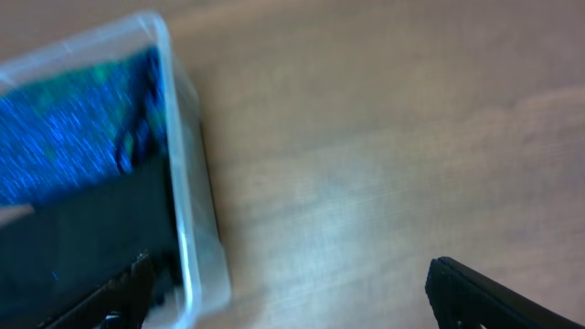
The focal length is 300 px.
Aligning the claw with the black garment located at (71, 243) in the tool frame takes 20.9 cm to the left and 11.5 cm down.
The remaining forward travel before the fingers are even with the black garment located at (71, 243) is 15.0 cm.
